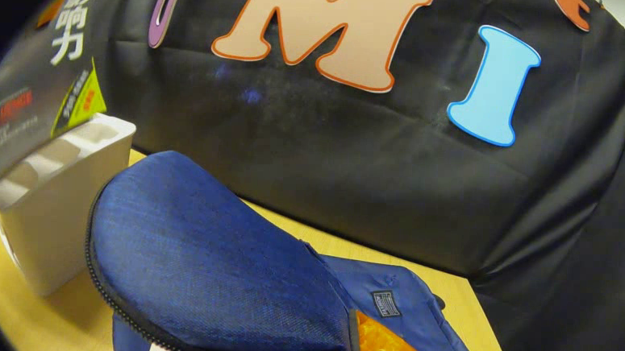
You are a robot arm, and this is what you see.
the spot at x=403, y=282 depth (from camera) (cm): 30.9
depth to the spot at x=226, y=79 (cm): 48.0
the spot at x=386, y=244/the spot at x=255, y=39 farther from lens: spot at x=386, y=244
point-to-point distance the spot at x=206, y=126–the spot at x=386, y=244 (cm): 49.3
the spot at x=403, y=282 to the spot at x=500, y=60 straight line (cm): 52.0
spatial distance the spot at x=255, y=39 to the spot at x=456, y=294 (cm): 71.6
distance from camera to the spot at x=456, y=294 (cm): 41.9
